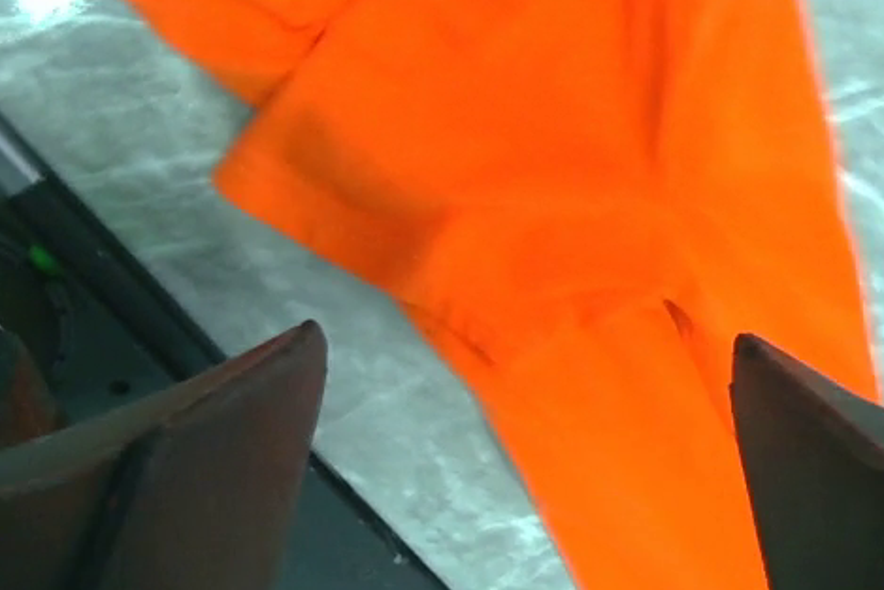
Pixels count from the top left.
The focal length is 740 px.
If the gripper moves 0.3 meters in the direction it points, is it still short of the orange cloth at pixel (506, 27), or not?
No.
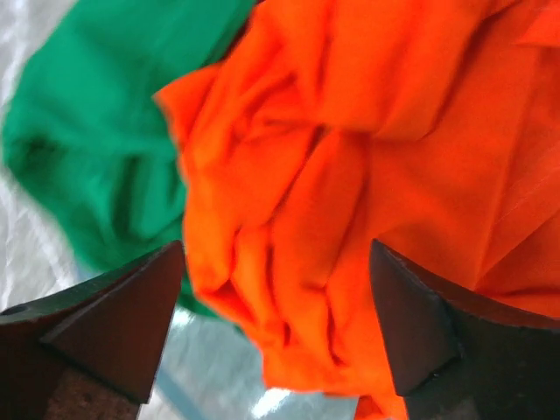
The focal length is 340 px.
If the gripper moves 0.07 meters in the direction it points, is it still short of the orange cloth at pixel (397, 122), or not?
No.
